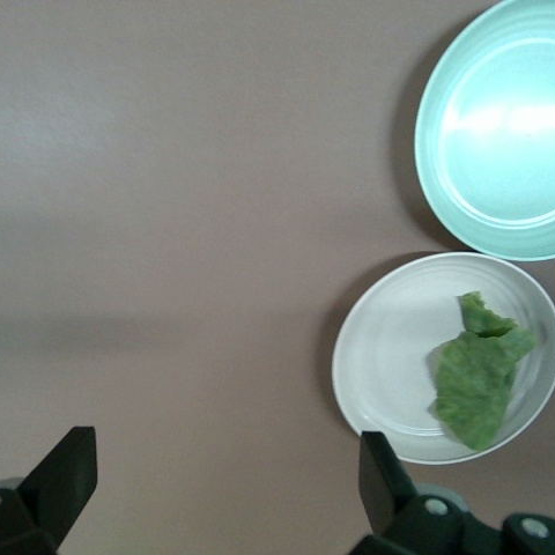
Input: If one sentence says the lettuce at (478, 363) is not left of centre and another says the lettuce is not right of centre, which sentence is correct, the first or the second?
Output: The first
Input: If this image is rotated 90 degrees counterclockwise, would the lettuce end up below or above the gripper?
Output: Above
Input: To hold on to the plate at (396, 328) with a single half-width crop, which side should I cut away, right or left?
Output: Left
